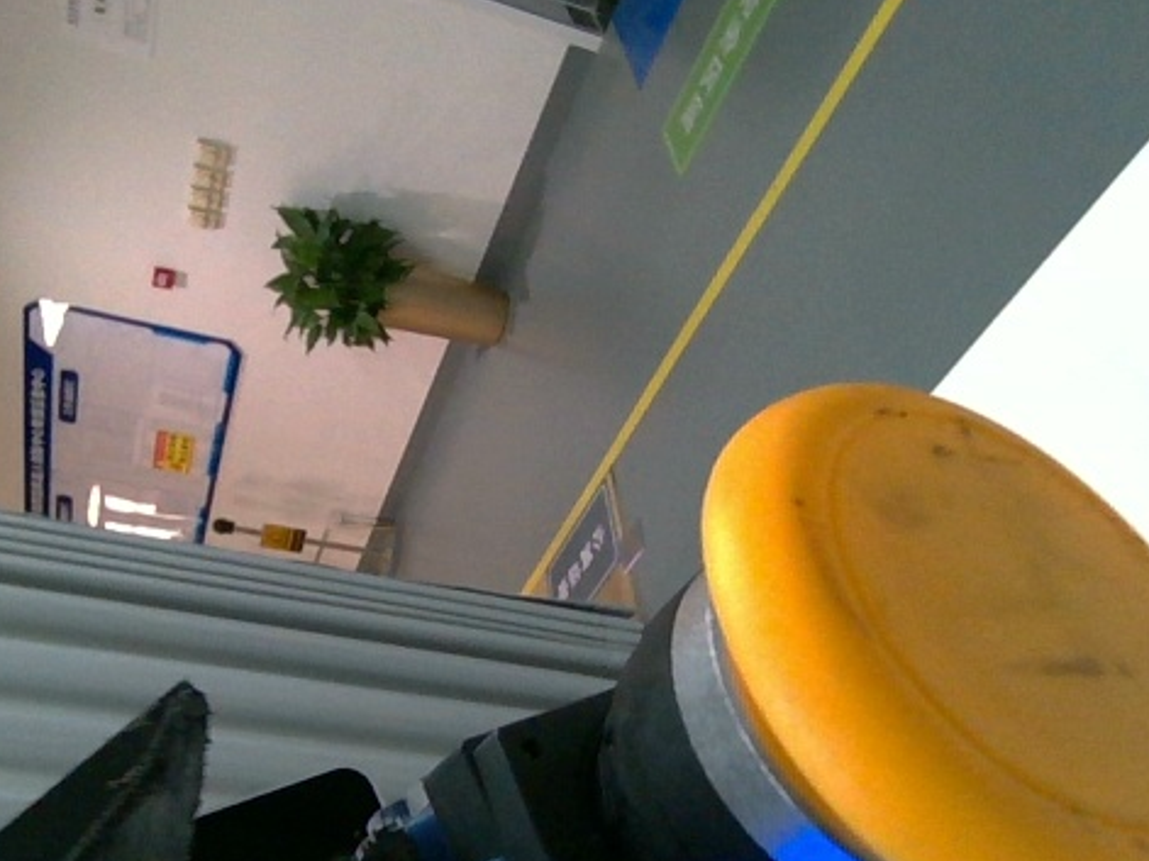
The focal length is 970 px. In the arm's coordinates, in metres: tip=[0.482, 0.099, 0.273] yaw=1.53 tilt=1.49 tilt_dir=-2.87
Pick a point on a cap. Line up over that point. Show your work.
Cap: at (969, 657)
Where the gripper would land: right of the picture
Error right in the picture ≈ 0.048 m (measured in the arm's xy plane; from this camera angle, the point appears left of the landing spot)
Error up in the picture ≈ -0.020 m
Picture right, in the arm's axes = (cos(yaw), sin(yaw)) = (cos(1.53), sin(1.53)) = (0.041, 0.999)
Picture up, in the arm's axes = (-sin(yaw), cos(yaw)) = (-0.999, 0.041)
Move = error right × picture right + error up × picture up = 0.048 × (0.041, 0.999) + (-0.020) × (-0.999, 0.041) = (0.022, 0.047) m
Target = tip + move = (0.482, 0.099) + (0.022, 0.047) = (0.504, 0.146) m
Distance to move = √(0.022² + 0.047²) = 0.052 m
Lined up before the move (within 0.02 m)? 0.052 ≥ 0.02, so no
